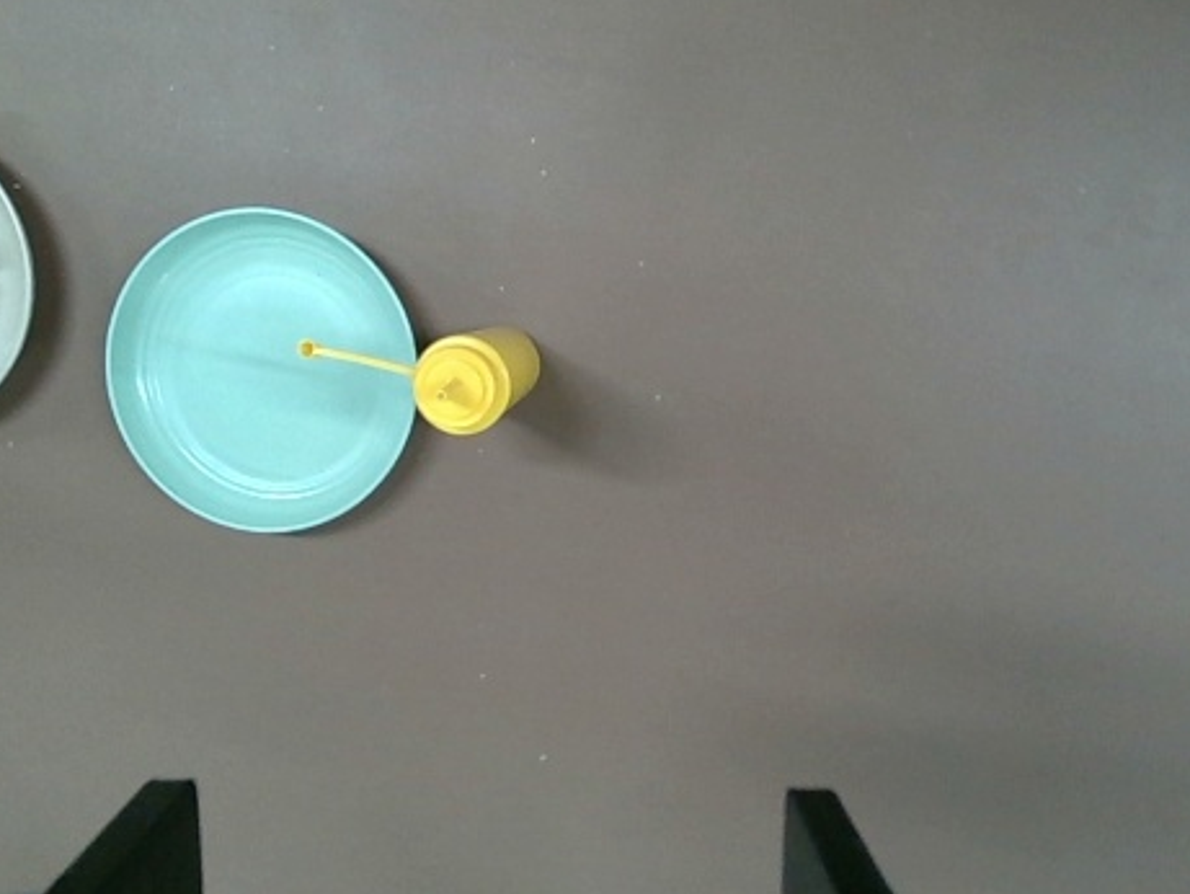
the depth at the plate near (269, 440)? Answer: about 0.633 m
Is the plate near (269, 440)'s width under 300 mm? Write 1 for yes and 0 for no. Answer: 1
